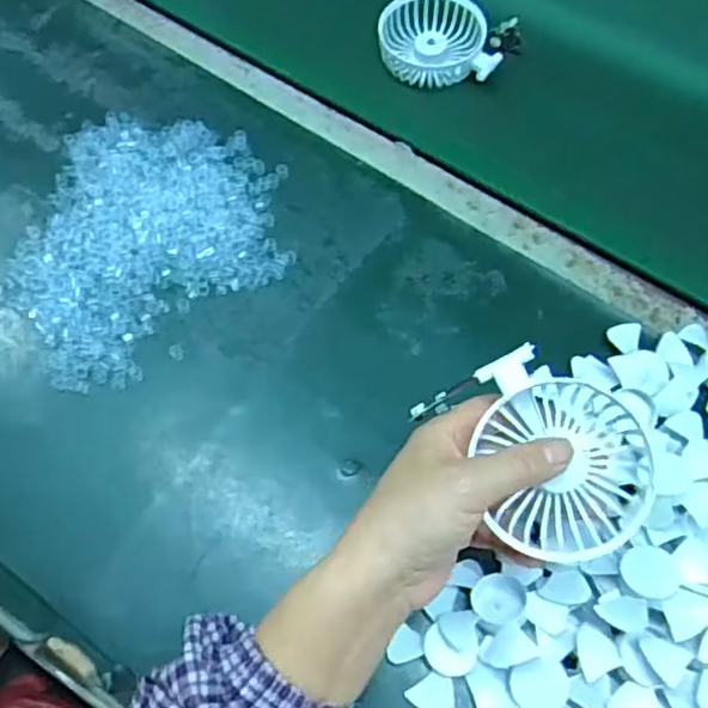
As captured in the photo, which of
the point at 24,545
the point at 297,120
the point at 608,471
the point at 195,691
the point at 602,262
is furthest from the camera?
the point at 297,120

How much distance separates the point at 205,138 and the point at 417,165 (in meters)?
0.17

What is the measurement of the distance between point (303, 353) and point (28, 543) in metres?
0.22

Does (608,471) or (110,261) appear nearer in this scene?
(608,471)

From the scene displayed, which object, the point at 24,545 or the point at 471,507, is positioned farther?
the point at 24,545

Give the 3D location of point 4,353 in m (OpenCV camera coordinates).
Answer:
(-0.249, 0.000, 0.525)

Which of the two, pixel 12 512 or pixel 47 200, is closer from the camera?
pixel 12 512

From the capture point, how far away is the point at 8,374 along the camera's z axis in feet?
1.70

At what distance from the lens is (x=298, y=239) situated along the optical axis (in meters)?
0.56

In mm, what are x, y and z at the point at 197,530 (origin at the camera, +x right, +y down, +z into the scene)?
(-101, 114, 477)

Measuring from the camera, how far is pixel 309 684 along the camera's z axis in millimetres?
337

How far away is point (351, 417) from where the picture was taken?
49.8 centimetres

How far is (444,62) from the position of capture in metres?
0.63

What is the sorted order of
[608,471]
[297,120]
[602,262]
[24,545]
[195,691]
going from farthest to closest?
[297,120] > [602,262] > [24,545] > [608,471] > [195,691]

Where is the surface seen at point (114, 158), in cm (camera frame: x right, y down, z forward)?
(-19.2, -15.7, 59.1)

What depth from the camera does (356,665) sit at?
352mm

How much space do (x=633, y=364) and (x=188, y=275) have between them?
12.58 inches

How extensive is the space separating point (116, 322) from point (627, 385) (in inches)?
14.01

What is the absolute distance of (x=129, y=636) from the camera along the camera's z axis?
45.2 centimetres

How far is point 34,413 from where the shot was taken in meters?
0.51

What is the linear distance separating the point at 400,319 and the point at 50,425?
0.833 feet

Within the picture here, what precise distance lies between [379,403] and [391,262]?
11.4 centimetres

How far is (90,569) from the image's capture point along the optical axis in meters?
0.47
